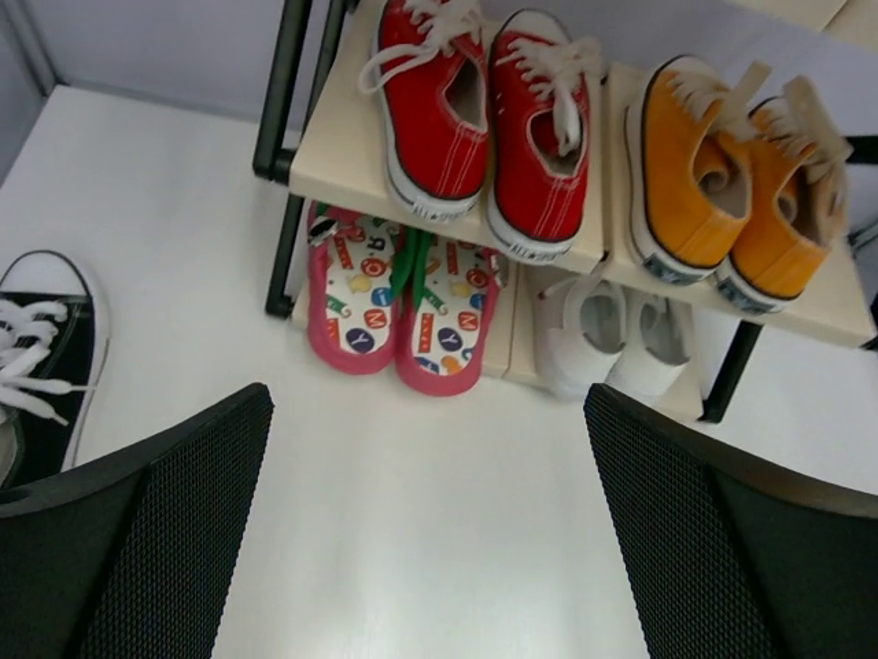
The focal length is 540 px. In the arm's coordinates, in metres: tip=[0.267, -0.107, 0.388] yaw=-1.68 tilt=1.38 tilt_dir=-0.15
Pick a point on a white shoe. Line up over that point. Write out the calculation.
White shoe: pixel (580, 308)
Where the gripper would land: (337, 553)
Error right in the image ~ 0.210 m
Error up in the image ~ 0.220 m
Image right, in the arm's axes = (cos(yaw), sin(yaw)) = (cos(-1.68), sin(-1.68)) = (-0.109, -0.994)
Image up, in the arm's axes = (-sin(yaw), cos(yaw)) = (0.994, -0.109)
Move = error right * image right + error up * image up = 0.210 * (-0.109, -0.994) + 0.220 * (0.994, -0.109) = (0.196, -0.233) m
New position = tip + move = (0.267, -0.107) + (0.196, -0.233) = (0.463, -0.340) m
Length of the move = sqrt(0.196**2 + (-0.233)**2) = 0.304 m
Lined up before the move (within 0.02 m)? 0.304 >= 0.02, so no
